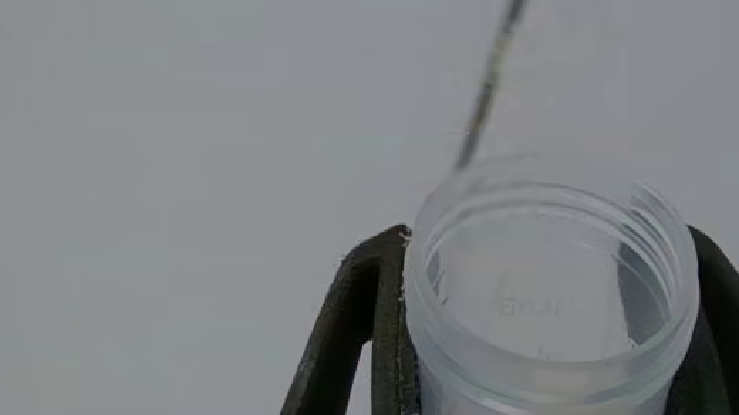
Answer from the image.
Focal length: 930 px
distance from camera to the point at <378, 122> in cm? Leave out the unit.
36.2
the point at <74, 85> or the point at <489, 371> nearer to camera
point at <489, 371>
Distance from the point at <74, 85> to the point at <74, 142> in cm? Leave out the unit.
2.5
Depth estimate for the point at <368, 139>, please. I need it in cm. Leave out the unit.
36.6
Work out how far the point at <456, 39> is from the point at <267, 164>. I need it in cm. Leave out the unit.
9.5
